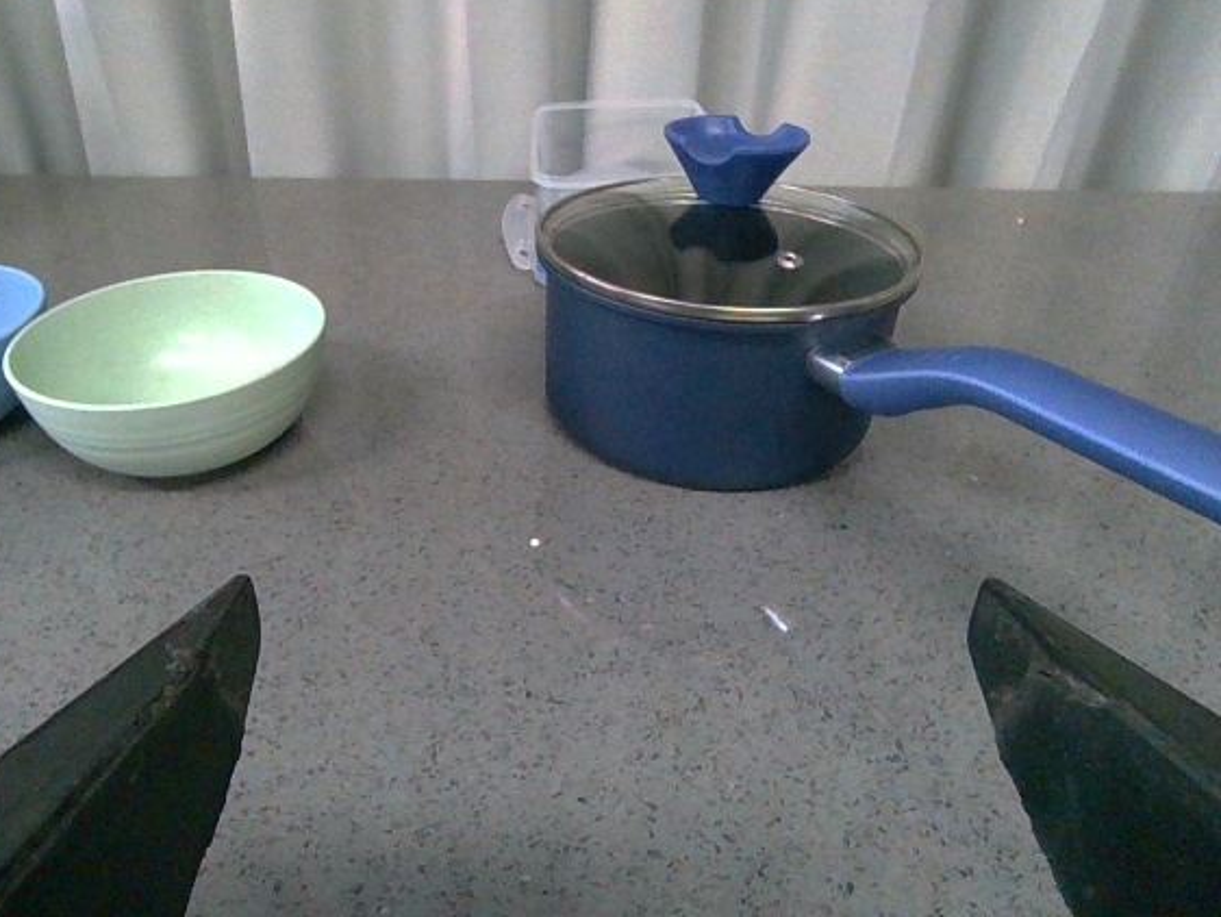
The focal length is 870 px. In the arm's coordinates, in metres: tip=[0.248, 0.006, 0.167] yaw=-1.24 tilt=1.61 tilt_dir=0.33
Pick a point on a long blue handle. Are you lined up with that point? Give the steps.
Long blue handle: at (1169, 455)
Where the gripper would land, going straight down: below the picture
Error right in the picture ~ 0.166 m
Error up in the picture ~ 0.123 m
Picture right, in the arm's axes = (cos(yaw), sin(yaw)) = (cos(-1.24), sin(-1.24)) = (0.325, -0.946)
Picture up, in the arm's axes = (-sin(yaw), cos(yaw)) = (0.946, 0.325)
Move = error right * picture right + error up * picture up = 0.166 * (0.325, -0.946) + 0.123 * (0.946, 0.325) = (0.170, -0.117) m
Target = tip + move = (0.248, 0.006) + (0.170, -0.117) = (0.418, -0.111) m
Length of the move = sqrt(0.170**2 + (-0.117)**2) = 0.206 m
Lined up (within 0.02 m)? 0.206 >= 0.02, so no
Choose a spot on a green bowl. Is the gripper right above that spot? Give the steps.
Green bowl: at (174, 372)
Where the gripper would land, going straight down: below the picture
Error right in the picture ~ -0.192 m
Error up in the picture ~ 0.322 m
Picture right, in the arm's axes = (cos(yaw), sin(yaw)) = (cos(-1.24), sin(-1.24)) = (0.325, -0.946)
Picture up, in the arm's axes = (-sin(yaw), cos(yaw)) = (0.946, 0.325)
Move = error right * picture right + error up * picture up = -0.192 * (0.325, -0.946) + 0.322 * (0.946, 0.325) = (0.242, 0.286) m
Target = tip + move = (0.248, 0.006) + (0.242, 0.286) = (0.490, 0.292) m
Length of the move = sqrt(0.242**2 + 0.286**2) = 0.375 m
Lined up (within 0.02 m)? 0.375 >= 0.02, so no
